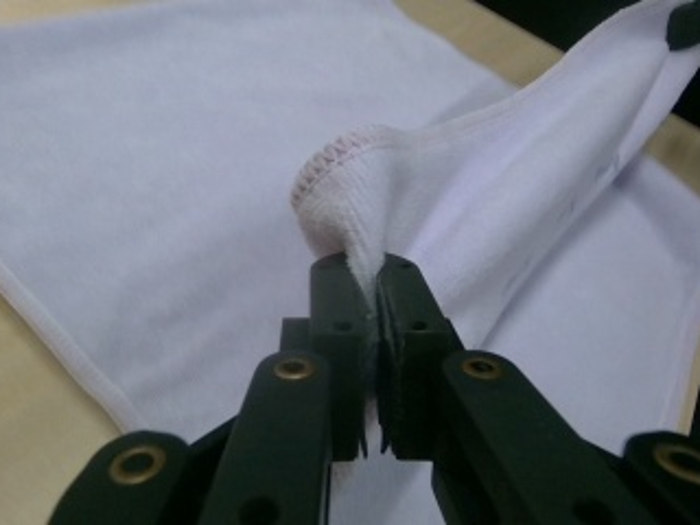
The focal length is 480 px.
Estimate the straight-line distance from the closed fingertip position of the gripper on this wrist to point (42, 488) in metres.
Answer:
0.109

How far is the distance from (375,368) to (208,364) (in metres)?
0.097

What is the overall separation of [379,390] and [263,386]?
0.031 metres

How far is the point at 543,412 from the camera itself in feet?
0.204

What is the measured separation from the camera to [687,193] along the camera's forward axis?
0.352 metres

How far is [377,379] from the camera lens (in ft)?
0.300

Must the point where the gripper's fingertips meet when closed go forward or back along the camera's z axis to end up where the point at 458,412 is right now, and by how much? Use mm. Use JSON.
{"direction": "back", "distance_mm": 49}

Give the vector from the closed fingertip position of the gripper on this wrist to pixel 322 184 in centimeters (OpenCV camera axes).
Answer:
(-0.8, -2.7, 0.7)

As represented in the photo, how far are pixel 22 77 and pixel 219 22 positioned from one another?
14.3 cm

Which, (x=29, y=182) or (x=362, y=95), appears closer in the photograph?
(x=29, y=182)

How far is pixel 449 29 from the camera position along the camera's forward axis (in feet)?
1.462

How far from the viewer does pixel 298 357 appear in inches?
2.89

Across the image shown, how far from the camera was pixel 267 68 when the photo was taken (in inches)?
12.14

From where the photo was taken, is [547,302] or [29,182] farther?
[547,302]

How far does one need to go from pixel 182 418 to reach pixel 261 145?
155 mm

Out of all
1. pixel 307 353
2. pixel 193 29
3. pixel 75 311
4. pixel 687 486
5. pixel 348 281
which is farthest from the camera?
pixel 193 29

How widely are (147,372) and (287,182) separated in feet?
0.400

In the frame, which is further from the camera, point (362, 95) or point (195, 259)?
point (362, 95)

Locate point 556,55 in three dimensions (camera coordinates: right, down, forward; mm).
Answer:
(201, -202, 478)

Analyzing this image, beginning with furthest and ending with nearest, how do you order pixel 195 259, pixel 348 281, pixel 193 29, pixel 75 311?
pixel 193 29, pixel 195 259, pixel 75 311, pixel 348 281

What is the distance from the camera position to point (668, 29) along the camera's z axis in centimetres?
27.8

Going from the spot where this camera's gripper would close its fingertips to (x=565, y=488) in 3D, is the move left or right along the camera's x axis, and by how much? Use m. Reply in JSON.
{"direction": "right", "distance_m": 0.021}

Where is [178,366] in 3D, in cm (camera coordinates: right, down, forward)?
(-6.1, 3.7, 16.5)

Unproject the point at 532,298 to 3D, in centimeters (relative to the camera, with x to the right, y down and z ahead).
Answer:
(9.0, 1.8, 24.4)

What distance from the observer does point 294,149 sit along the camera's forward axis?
263 millimetres

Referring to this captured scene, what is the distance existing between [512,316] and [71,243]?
0.198 metres

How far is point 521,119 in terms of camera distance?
21.4 centimetres
